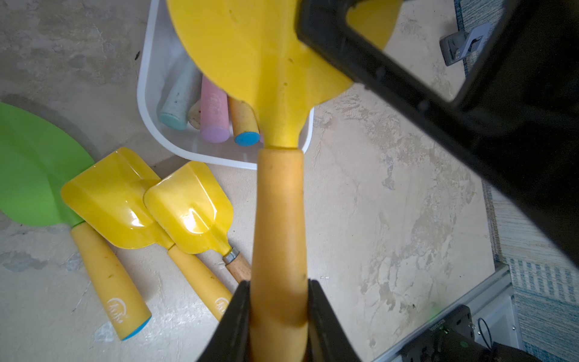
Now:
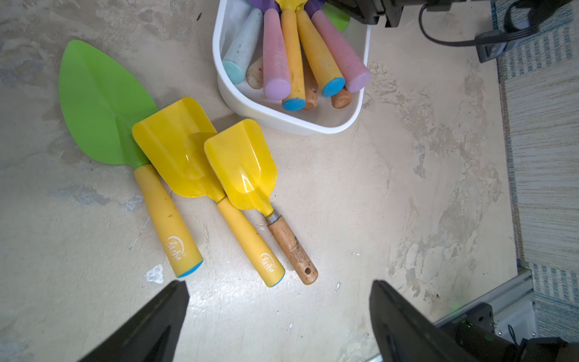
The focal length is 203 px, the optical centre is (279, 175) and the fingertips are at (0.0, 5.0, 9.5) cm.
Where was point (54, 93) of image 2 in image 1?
out of view
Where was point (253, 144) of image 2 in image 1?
[203, 183]
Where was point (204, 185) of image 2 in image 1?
[152, 233]
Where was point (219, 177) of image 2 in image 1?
[164, 226]
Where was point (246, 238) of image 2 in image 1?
[200, 284]
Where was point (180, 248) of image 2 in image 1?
[121, 310]
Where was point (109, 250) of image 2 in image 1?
[50, 316]
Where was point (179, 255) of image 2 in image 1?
[120, 318]
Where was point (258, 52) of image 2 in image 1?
[199, 94]
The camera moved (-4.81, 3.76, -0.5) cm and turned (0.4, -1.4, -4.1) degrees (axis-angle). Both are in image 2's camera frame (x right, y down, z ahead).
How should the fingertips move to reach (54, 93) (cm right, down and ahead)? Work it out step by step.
In image 1: out of view, so can't triangulate
Depth by eye ≈ 17.4 cm
Right of the camera ≈ -19.5 cm
Down from the camera ≈ -6.6 cm
Offset = (right, down, depth) - fingertips = (-19.5, -6.6, 17.4) - (0.0, 5.0, 9.5) = (-19.5, -11.6, 7.9) cm
Between the fingers? no
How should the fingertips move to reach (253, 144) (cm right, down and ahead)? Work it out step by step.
In image 1: (203, 183)
Lens distortion: small
Without the rotation = (203, 183) rotated by (-0.4, 1.4, 4.1) degrees = (208, 179)
Disparity in x = 208 - 253 = -45 px
Pixels from centre = 208 - 279 = -71 px
Depth = (focal length × move right - pixels from centre × move ahead) / disparity = (203 × (-4.81) - (-71) × (-0.5)) / (-45) = (-976.43 - 35.5) / (-45) = -1011.93 / (-45) = 22.5 cm
Right of the camera ≈ -2.9 cm
Down from the camera ≈ -3.2 cm
Offset = (right, down, depth) - fingertips = (-2.9, -3.2, 22.5) - (0.0, 5.0, 9.5) = (-2.9, -8.2, 13.0) cm
Between the fingers? no
